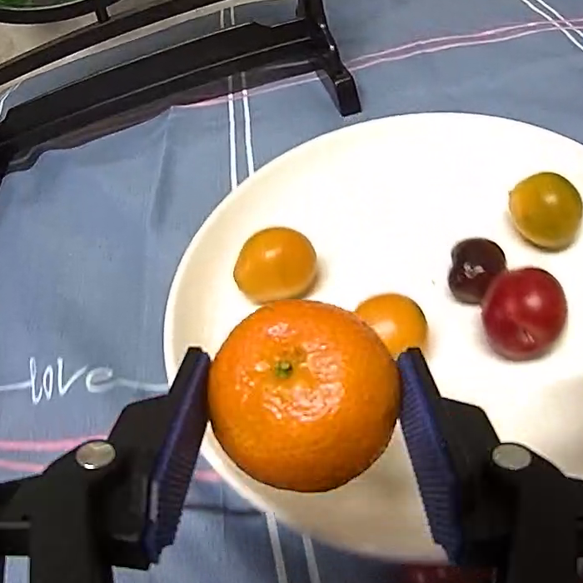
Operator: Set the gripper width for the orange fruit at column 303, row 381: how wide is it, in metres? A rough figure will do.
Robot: ~0.04 m
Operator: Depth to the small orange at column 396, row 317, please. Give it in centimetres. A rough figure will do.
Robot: ~21 cm
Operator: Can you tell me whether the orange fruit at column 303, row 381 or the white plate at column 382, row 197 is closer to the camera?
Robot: the orange fruit
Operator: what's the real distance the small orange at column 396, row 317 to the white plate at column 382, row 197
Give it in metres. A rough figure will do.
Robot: ~0.11 m
